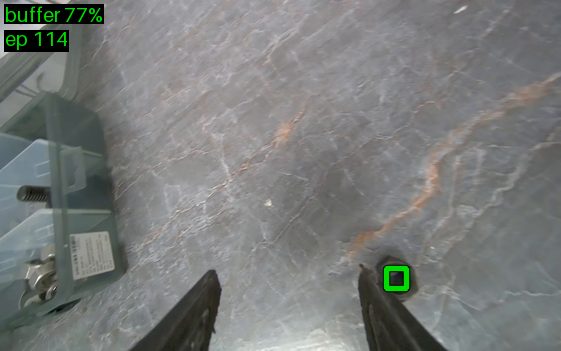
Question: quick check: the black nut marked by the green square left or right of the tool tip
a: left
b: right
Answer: b

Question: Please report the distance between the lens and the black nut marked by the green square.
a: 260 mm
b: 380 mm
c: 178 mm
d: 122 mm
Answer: d

